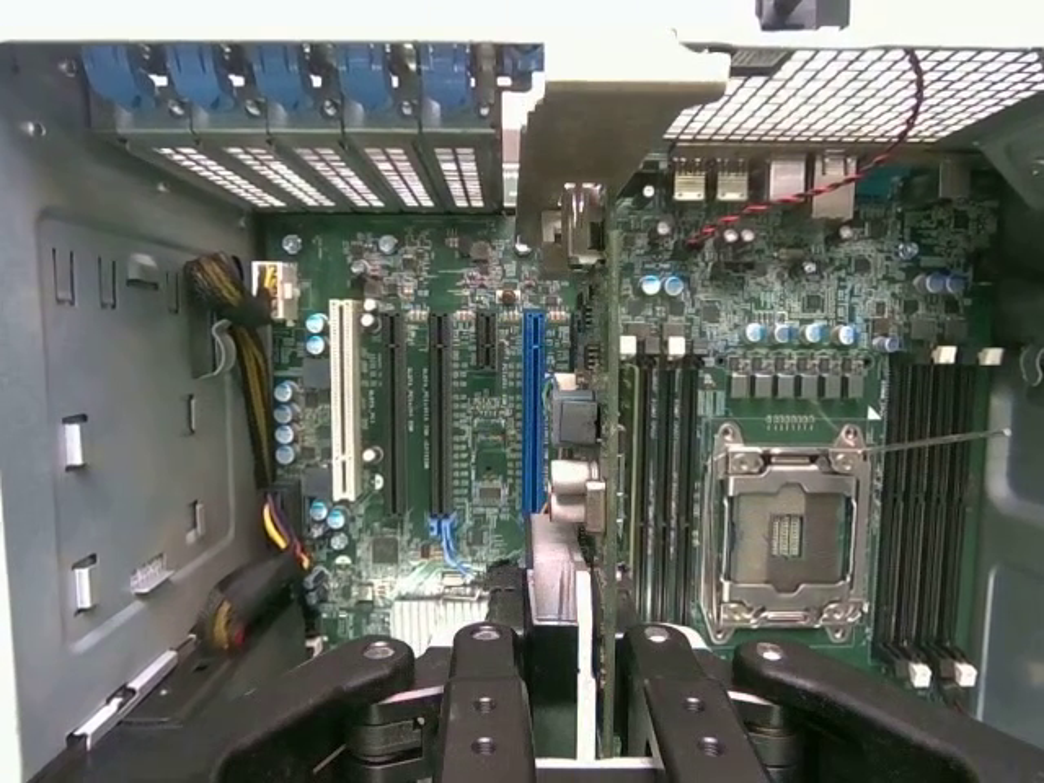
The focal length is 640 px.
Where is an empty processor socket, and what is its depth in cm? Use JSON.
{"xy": [787, 529], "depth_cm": 28.9}
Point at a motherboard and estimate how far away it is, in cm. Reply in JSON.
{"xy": [818, 294], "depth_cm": 28.3}
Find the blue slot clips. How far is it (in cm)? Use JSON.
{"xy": [260, 72], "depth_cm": 15.5}
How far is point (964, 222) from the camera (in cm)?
28.1
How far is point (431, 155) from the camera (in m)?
0.193
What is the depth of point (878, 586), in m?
0.292
